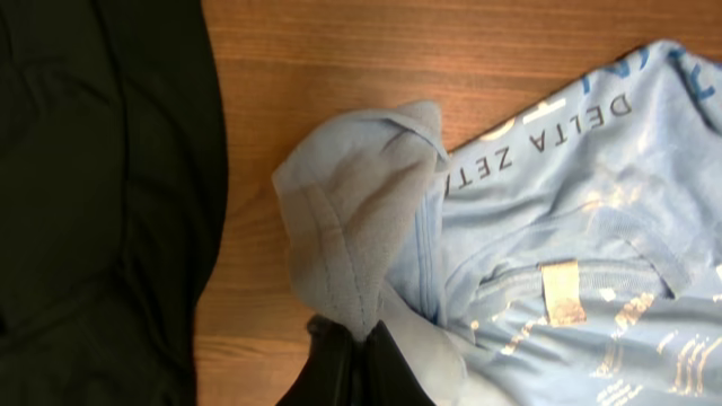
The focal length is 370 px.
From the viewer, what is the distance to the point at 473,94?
10.42 inches

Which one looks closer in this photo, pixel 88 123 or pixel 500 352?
pixel 88 123

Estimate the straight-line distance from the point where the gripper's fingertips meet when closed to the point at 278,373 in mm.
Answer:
241

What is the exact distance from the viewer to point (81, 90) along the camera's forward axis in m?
0.242

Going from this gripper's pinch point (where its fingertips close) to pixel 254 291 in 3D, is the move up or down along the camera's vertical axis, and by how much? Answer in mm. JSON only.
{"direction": "down", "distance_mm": 35}

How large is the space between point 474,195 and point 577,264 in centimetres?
9.5

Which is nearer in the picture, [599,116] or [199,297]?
[599,116]

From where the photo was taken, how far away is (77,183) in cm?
25.3

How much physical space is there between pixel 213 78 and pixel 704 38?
1.150ft

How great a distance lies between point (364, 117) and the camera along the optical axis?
25.6 centimetres

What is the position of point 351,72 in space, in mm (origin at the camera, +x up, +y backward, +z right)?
(94, -261, -8)

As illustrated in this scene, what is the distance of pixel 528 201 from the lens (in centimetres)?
26.8

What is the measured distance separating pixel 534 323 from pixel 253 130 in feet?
0.839

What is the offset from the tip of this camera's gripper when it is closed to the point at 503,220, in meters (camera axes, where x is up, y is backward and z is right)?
(0.022, -0.172, 0.104)

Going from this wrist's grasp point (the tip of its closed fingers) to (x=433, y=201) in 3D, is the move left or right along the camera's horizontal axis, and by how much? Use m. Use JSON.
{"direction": "right", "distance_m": 0.052}

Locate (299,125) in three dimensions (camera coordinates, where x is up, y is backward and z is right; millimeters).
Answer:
(57, -266, -46)

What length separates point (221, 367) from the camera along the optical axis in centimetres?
29.8

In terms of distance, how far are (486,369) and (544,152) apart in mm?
170

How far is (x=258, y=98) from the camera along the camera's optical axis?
0.262 meters

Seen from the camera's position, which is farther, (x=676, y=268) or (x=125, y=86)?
(x=676, y=268)

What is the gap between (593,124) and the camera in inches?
10.17

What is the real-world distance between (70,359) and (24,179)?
134 millimetres

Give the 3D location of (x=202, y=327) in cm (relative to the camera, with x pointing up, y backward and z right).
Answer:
(-9.9, -29.1, -12.8)

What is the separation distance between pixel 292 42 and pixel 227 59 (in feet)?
0.157

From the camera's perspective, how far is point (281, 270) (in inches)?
11.21
